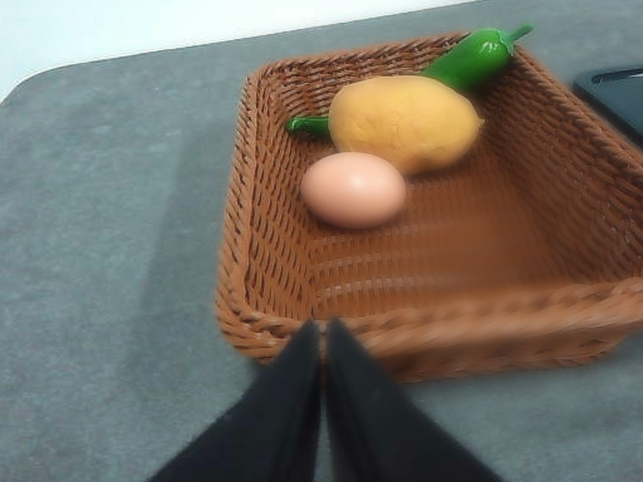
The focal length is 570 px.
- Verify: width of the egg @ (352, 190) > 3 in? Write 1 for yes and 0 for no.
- 0
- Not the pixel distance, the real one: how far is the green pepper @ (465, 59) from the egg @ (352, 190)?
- 6 in
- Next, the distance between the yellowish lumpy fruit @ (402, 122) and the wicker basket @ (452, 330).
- 7 in
